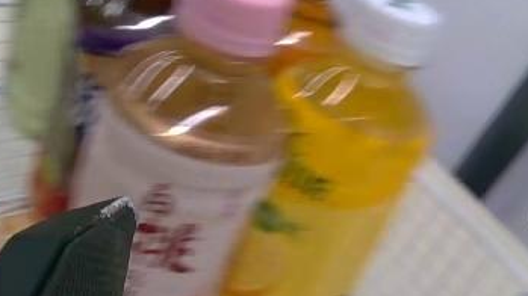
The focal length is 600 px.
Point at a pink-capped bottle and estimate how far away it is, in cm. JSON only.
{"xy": [186, 139], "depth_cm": 16.6}
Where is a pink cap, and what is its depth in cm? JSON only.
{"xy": [233, 6], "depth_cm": 15.7}
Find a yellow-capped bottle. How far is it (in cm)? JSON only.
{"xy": [360, 139], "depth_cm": 22.4}
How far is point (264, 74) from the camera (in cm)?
18.0
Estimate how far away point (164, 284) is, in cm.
18.9
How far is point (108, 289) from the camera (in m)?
0.088
